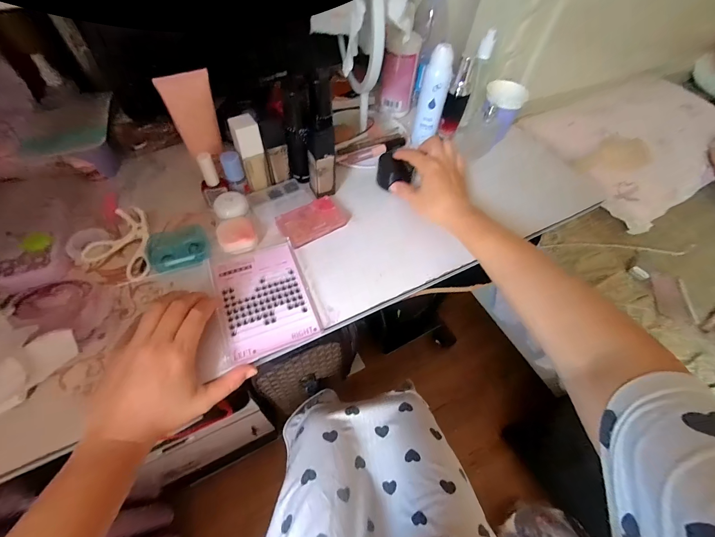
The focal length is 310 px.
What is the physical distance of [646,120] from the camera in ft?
3.933

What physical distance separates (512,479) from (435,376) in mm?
382

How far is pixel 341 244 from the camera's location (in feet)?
1.404

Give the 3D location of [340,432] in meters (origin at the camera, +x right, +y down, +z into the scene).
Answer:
(-0.030, 0.293, 0.560)

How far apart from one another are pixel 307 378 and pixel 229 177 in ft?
1.500

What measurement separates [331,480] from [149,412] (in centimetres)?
33.5

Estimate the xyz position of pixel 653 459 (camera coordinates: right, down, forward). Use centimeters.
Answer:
(18.5, 11.9, 19.6)

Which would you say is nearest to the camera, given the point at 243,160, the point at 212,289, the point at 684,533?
the point at 684,533

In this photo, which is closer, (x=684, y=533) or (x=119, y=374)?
(x=684, y=533)

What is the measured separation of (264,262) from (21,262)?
27.1 centimetres

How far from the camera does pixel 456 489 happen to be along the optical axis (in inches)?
19.90

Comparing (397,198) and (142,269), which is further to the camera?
(397,198)

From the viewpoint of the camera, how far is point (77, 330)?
1.098 feet

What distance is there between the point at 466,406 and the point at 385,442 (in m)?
0.683

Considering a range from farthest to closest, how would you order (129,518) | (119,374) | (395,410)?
(129,518)
(395,410)
(119,374)

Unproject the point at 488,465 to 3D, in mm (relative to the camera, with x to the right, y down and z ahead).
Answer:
(441, 661, 1052)

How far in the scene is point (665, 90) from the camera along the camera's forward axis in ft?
3.773

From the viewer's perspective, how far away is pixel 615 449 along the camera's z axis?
0.738 ft

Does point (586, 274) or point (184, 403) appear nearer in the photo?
point (184, 403)

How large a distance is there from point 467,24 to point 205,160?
75.7 centimetres

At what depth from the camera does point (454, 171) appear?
43.9 cm

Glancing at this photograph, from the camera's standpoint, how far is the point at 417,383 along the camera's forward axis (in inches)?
47.88

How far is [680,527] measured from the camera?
178mm
